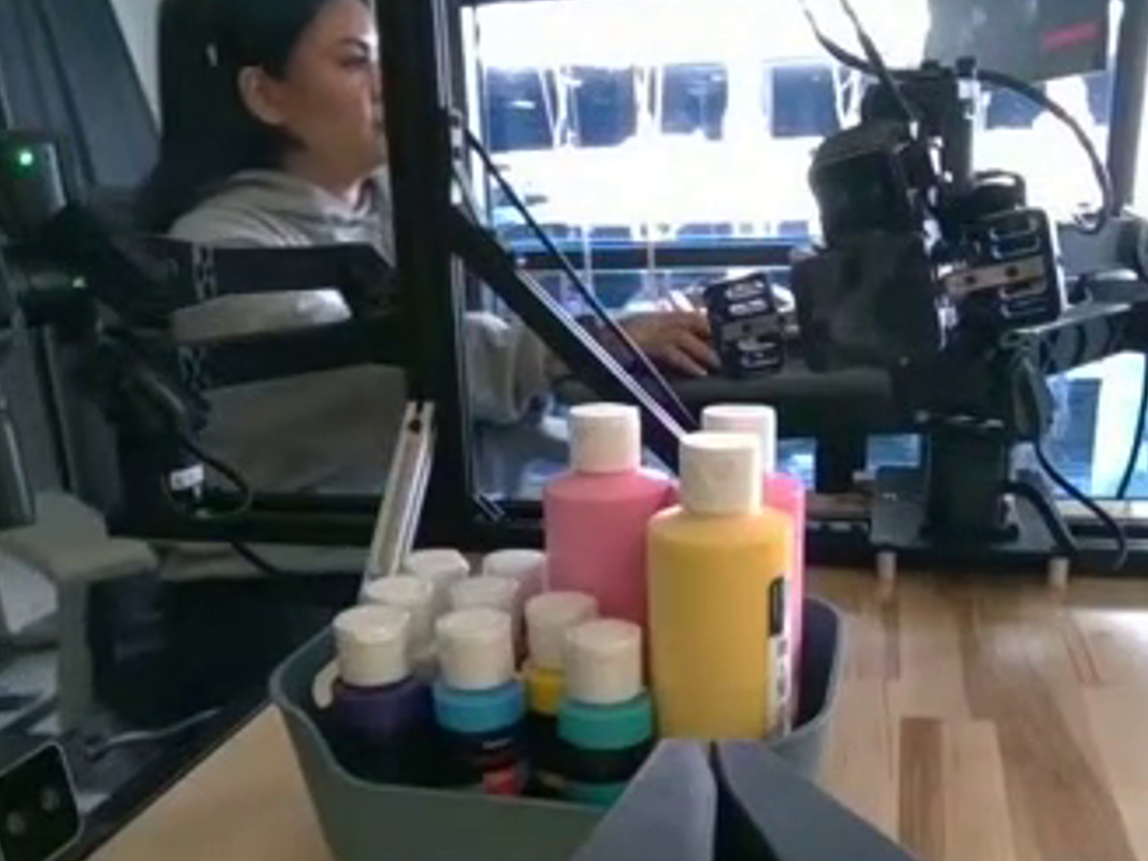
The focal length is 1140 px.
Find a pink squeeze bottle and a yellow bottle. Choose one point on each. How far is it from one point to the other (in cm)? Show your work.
Pink squeeze bottle: pixel (607, 495), depth ≈ 41.9 cm
Yellow bottle: pixel (722, 659), depth ≈ 38.2 cm
Difference across the image ≈ 7.0 cm
Depth difference = 41.9 - 38.2 = 3.7 cm
Distance = √(difference across the image² + depth difference²) = √(7.0² + 3.7²) = 7.9 cm
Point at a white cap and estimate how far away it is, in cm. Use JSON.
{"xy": [607, 638], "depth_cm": 39.0}
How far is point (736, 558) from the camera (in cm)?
36.8
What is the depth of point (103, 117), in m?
2.643
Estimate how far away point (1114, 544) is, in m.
0.704
